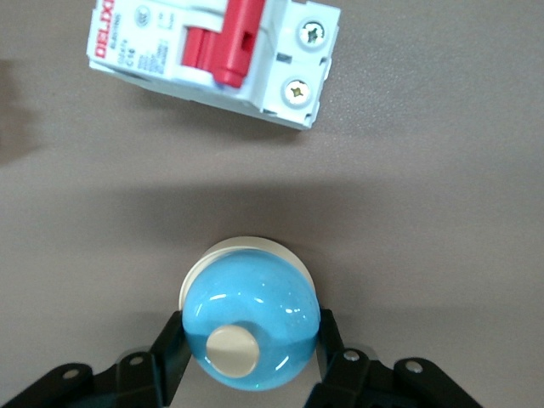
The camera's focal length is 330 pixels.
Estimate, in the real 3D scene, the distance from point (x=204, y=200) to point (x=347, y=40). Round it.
about 9 centimeters

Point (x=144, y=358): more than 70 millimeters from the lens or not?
yes

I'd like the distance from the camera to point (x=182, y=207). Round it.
about 15 centimeters

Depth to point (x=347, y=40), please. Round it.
about 14 centimeters

